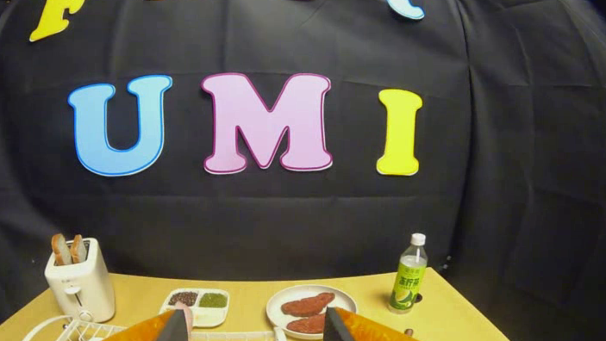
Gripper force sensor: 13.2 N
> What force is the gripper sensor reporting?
The gripper sensor is reporting a force of 13.2 N.
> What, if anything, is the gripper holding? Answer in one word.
Nothing
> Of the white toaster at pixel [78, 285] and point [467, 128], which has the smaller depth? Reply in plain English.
Comparing how far the white toaster at pixel [78, 285] and point [467, 128] are from the camera, the nearer is the white toaster at pixel [78, 285].
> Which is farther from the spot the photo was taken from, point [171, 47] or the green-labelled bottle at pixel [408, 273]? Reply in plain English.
Comparing point [171, 47] with the green-labelled bottle at pixel [408, 273], the object at greater depth is point [171, 47].
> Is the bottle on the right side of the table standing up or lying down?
The bottle is standing upright.
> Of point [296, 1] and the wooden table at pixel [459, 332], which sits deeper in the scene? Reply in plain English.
Seen from the camera, of point [296, 1] and the wooden table at pixel [459, 332] the further one is point [296, 1].
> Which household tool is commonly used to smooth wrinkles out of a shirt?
A clothes iron
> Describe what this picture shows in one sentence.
A table with a white toaster holding bread, a divided tray, a plate of reddish-brown food and a bottle stands in front of a black backdrop decorated with large colourful letters.
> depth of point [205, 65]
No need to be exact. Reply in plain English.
The depth of point [205, 65] is 693 millimetres.
